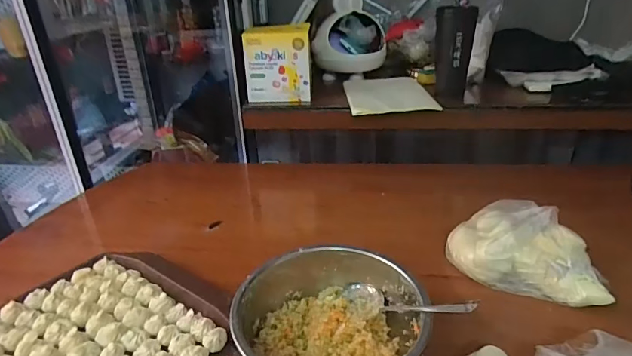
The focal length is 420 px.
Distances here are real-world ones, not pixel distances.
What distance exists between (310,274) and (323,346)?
99mm

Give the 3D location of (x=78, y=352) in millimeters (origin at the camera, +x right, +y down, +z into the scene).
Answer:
(-248, 182, 441)

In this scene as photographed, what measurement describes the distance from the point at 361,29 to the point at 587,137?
1.930ft

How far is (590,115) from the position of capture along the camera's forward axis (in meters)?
0.915

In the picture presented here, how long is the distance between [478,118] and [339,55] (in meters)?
0.373

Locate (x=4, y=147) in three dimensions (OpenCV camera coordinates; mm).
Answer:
(-860, -84, 1168)

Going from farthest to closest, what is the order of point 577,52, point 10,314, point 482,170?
point 577,52, point 482,170, point 10,314

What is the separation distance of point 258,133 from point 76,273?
53.1 cm

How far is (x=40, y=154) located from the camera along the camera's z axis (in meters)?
1.298

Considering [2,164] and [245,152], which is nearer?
[245,152]

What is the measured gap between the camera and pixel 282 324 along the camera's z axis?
45.0cm

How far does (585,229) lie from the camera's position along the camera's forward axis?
2.377 ft

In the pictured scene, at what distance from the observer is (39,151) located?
4.227ft

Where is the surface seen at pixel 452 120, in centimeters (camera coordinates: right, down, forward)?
(30.5, -12.9, 94.7)

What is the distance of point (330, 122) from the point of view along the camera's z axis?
0.998 m

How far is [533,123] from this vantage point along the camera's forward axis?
91.6 cm

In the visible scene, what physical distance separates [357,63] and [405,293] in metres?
0.761

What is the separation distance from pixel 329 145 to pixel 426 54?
346 mm

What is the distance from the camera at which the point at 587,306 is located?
1.642 feet

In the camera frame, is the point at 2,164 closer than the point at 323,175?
No

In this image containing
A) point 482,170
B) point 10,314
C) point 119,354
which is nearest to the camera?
point 119,354

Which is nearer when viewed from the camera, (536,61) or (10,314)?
(10,314)

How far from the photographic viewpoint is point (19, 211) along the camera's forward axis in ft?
4.814
